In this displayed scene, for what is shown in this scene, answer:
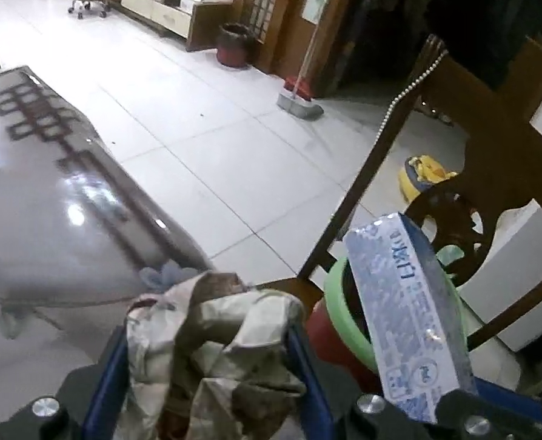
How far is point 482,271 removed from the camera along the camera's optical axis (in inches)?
56.29

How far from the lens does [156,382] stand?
92 millimetres

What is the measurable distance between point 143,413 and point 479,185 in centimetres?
58.4

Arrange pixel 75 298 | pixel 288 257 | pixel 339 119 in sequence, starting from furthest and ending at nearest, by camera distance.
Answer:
pixel 339 119
pixel 288 257
pixel 75 298

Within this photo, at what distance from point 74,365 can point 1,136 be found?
31.9 cm

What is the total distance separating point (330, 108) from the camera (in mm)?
2342

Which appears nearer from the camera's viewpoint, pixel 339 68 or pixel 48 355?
pixel 48 355

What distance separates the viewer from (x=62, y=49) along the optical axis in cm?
205.4

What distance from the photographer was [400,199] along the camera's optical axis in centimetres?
188.4

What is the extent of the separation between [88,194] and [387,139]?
0.476 m

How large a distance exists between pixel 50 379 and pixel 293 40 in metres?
2.424

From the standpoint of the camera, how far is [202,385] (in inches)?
3.58

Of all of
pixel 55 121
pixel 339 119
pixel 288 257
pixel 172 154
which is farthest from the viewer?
pixel 339 119

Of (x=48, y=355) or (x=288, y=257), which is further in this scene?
(x=288, y=257)

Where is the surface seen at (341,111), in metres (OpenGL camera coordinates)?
(0.474, 0.709, -2.368)

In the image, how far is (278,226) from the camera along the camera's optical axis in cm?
148.7

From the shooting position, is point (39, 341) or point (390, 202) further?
point (390, 202)

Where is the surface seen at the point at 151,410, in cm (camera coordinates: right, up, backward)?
(-3.1, -5.2, -8.9)

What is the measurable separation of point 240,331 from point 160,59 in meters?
2.483

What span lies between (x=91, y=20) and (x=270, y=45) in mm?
1515

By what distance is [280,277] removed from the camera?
1322mm

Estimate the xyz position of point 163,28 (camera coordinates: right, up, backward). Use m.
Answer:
(-0.790, 1.531, -2.585)

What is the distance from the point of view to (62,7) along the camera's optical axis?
2.609 meters
